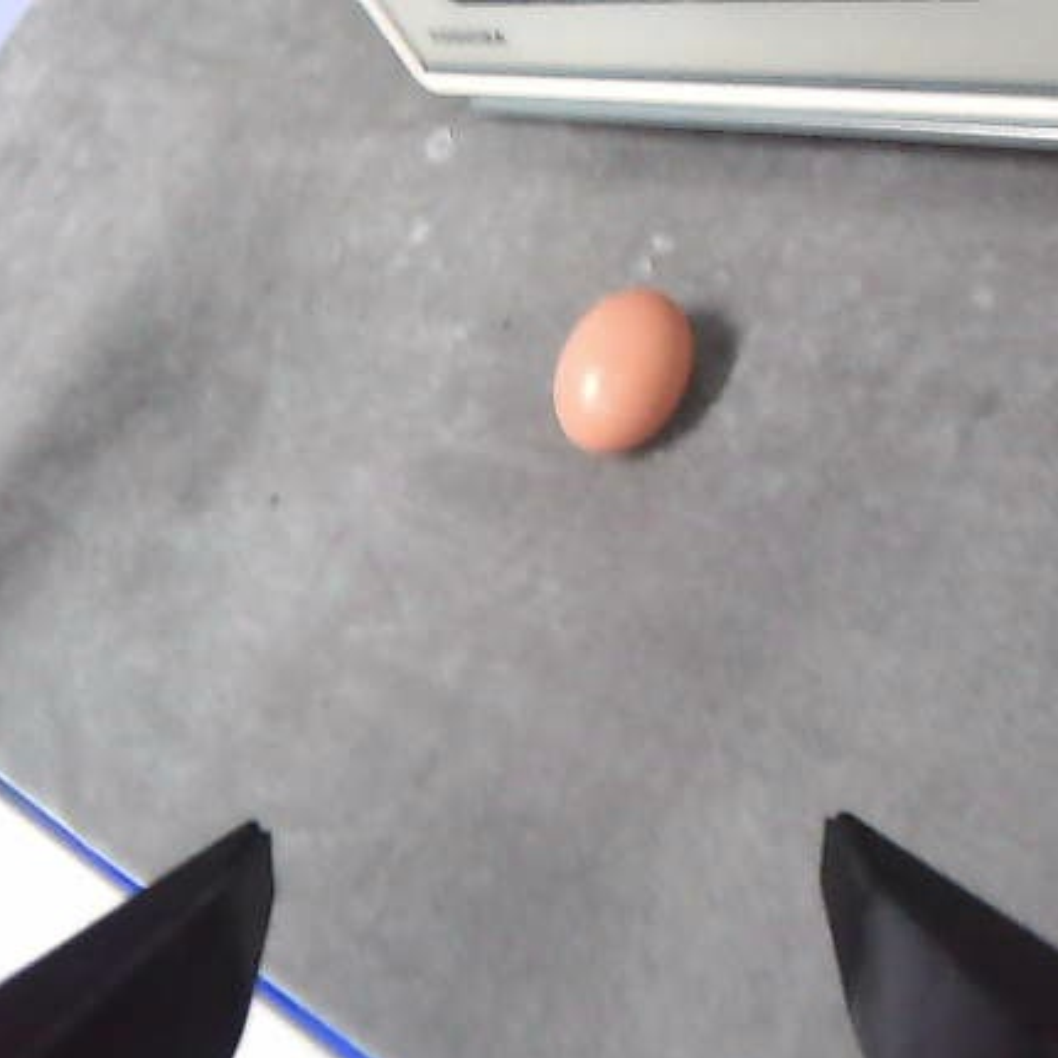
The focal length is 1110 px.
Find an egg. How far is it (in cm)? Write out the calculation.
Pixel: (623, 367)
Opposite edges: (585, 448), (662, 294)
Apparent size = √((662 − 585)² + (448 − 294)²) = 172 px
Actual size ≈ 5.8 cm
Distance = focal length × actual size ÷ apparent size = 1110 × 5.8 ÷ 172 = 37.4 cm
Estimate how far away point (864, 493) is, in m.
0.344
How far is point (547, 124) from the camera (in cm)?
48.5
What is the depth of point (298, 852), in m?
0.388
